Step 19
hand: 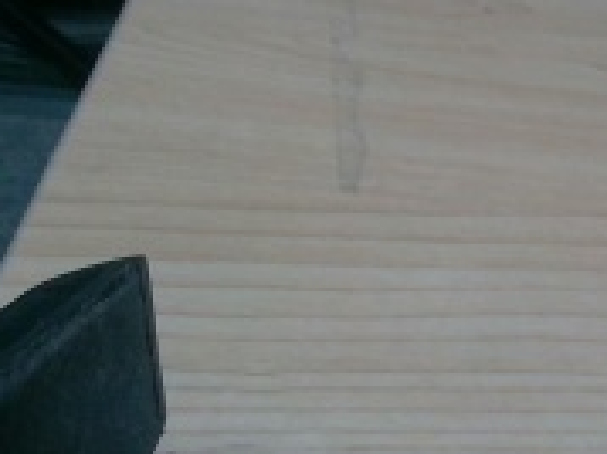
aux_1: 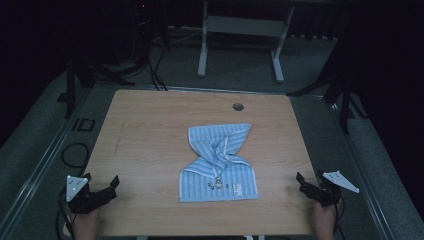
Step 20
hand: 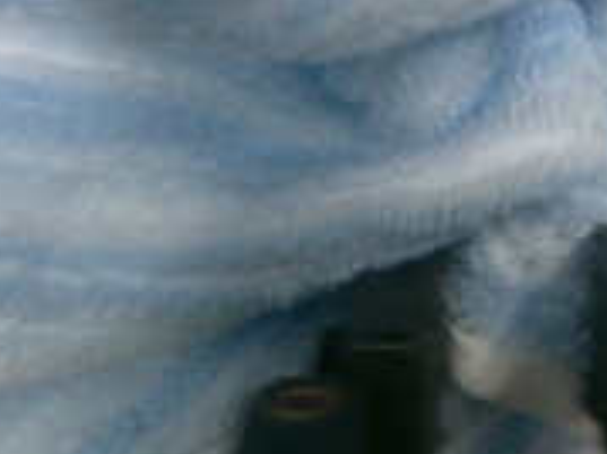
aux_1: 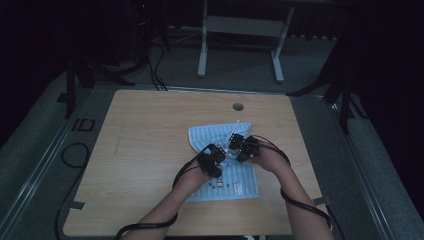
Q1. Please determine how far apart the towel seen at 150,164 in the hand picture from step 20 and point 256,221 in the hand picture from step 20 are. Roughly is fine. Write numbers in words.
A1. two centimetres

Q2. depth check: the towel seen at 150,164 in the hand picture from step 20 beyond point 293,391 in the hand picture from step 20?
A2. yep

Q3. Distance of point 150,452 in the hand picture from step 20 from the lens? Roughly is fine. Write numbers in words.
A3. ten centimetres

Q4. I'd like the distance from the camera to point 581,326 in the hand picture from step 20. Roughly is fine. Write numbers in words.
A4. nine centimetres

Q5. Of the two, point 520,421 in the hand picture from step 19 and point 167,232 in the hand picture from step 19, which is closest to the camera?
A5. point 520,421 in the hand picture from step 19

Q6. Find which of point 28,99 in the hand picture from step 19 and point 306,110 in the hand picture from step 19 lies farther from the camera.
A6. point 28,99 in the hand picture from step 19

